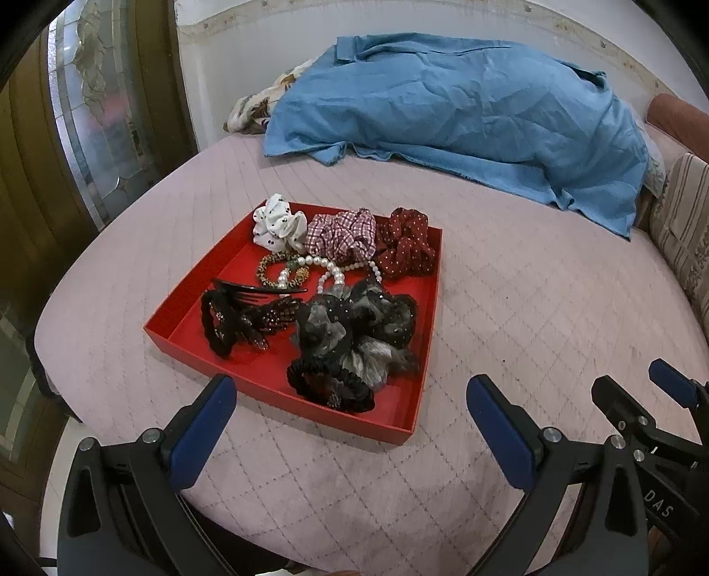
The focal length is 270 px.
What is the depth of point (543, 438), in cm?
6.0
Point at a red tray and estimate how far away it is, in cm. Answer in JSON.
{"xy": [257, 372], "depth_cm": 20.6}
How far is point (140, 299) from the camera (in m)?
0.261
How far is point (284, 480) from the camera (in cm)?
15.4
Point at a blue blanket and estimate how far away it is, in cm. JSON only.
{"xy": [500, 114], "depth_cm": 41.0}
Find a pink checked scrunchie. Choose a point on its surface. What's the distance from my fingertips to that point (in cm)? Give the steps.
Where the fingertips would meet: pixel (352, 367), depth ≈ 13.1 cm
Pink checked scrunchie: pixel (343, 236), depth ≈ 26.5 cm
Forward = object depth − fingertip depth = 26.5 − 13.1 = 13.4 cm
Right of the fingertips ≈ -0.9 cm
Down from the fingertips ≈ -9.4 cm
Straight-line distance = √(forward² + right² + down²) = √(13.4² + (-0.9)² + (-9.4)²) = 16.4 cm
